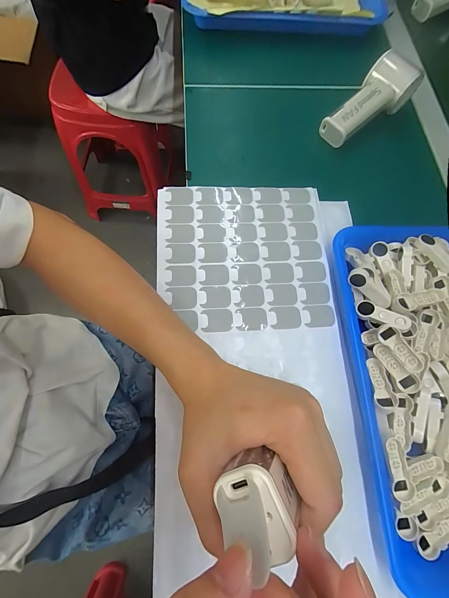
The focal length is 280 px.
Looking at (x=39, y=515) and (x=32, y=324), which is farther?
(x=32, y=324)

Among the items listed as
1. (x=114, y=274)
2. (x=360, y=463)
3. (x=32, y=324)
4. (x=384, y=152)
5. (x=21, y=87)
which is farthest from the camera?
(x=21, y=87)

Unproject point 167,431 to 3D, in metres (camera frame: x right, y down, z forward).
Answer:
(-0.054, 0.124, 0.264)

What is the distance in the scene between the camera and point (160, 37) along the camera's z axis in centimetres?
76.2

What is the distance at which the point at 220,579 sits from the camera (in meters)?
0.102

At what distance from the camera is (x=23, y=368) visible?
13.01 inches

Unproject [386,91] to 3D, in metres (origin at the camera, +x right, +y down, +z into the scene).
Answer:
(0.220, -0.282, 0.383)

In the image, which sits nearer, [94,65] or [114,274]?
[114,274]

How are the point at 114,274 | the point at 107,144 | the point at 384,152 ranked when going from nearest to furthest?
the point at 114,274
the point at 384,152
the point at 107,144

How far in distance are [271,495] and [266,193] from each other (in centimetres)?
32.3

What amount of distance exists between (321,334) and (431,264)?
0.469ft

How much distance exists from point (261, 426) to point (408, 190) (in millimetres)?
625

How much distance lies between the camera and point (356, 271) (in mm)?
289

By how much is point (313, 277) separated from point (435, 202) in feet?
1.523

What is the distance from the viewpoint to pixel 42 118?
1.154m

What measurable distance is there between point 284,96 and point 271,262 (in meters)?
0.275

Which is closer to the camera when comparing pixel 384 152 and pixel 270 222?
pixel 270 222

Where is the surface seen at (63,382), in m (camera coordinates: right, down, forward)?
(-0.211, 0.109, 0.369)

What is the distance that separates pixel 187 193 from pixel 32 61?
1.012 m

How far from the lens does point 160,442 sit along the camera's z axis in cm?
26.0

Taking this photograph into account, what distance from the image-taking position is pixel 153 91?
724mm

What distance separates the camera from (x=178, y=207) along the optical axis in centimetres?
34.5

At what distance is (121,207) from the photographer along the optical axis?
1.070m
